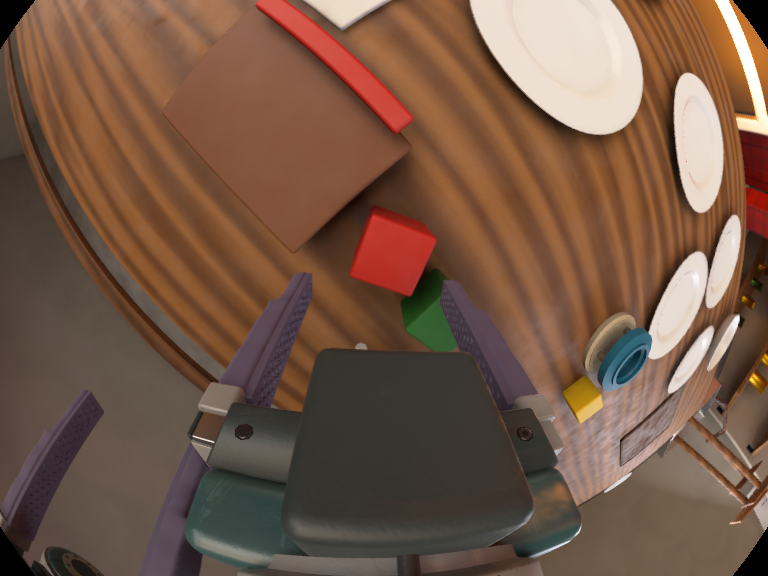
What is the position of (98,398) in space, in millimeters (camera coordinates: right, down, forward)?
(-1709, 661, 880)

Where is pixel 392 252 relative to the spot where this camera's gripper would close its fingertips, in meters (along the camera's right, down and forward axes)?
(0.010, -0.025, 0.021)

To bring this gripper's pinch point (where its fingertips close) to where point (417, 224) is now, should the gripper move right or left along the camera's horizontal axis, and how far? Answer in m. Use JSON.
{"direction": "right", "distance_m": 0.030}

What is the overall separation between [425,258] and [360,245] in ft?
0.154

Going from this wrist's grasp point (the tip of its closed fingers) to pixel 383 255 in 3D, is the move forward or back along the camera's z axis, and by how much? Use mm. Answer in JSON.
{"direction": "forward", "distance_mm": 22}

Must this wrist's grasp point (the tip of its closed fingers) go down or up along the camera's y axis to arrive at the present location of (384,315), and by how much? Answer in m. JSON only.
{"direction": "down", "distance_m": 0.027}

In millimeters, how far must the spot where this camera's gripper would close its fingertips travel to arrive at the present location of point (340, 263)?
87

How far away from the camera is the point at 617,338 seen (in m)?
0.290

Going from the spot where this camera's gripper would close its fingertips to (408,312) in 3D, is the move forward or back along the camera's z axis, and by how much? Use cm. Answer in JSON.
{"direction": "forward", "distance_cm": 6.5}

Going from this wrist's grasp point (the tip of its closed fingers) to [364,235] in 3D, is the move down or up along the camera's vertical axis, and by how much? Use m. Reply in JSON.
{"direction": "up", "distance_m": 0.036}

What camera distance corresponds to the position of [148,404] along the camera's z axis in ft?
3.887

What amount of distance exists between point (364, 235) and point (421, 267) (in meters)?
0.047

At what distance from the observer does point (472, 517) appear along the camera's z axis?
0.022m

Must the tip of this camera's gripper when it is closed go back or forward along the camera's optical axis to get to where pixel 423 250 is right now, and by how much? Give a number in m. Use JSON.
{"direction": "forward", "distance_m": 0.021}

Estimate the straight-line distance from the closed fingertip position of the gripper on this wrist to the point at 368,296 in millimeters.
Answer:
93

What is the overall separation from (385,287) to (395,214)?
0.060 metres

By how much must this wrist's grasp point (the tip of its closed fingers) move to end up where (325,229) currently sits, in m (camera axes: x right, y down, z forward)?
(-0.047, -0.051, 0.062)

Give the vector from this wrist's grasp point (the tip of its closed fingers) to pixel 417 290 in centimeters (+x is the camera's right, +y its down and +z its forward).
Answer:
(3.4, 0.2, 7.8)

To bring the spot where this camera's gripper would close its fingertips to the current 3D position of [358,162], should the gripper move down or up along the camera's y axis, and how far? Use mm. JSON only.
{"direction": "up", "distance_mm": 86}

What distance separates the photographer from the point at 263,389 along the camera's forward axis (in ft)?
0.265
